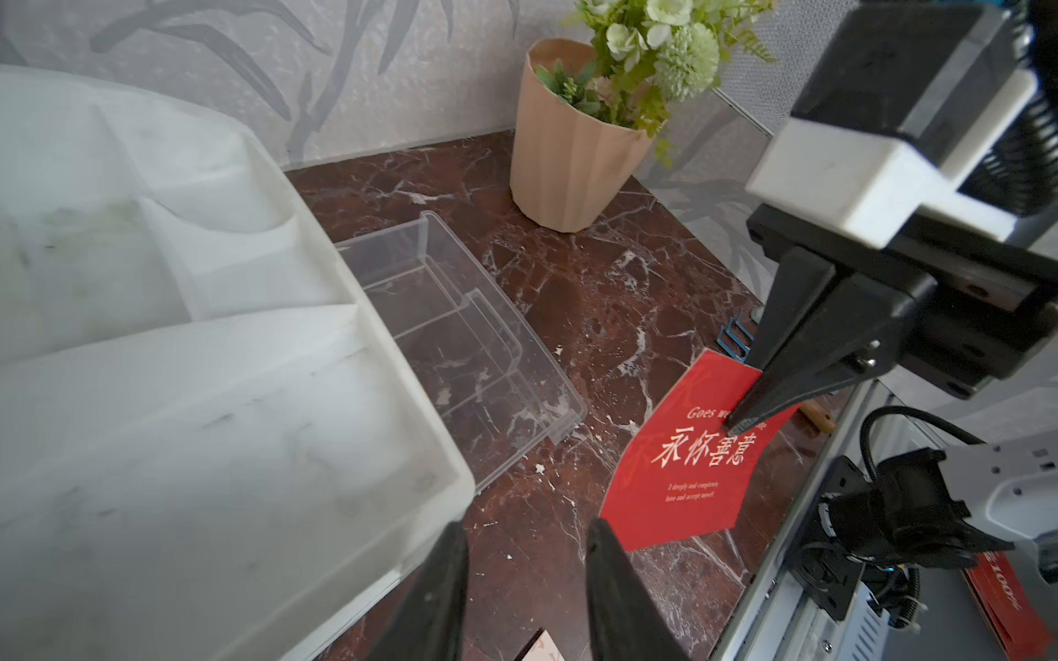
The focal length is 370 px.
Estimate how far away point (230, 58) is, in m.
0.41
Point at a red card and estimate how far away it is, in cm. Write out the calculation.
Position in the image: (685, 469)
Opposite edges: (648, 545), (745, 365)
Size in pixels = √((745 - 648)² + (545 - 365)²) = 204 px
True size ≈ 9.4 cm
Depth = focal length × true size / size in pixels = 370 × 9.4 / 204 = 17.0 cm
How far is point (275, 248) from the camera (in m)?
0.19
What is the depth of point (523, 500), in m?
0.37
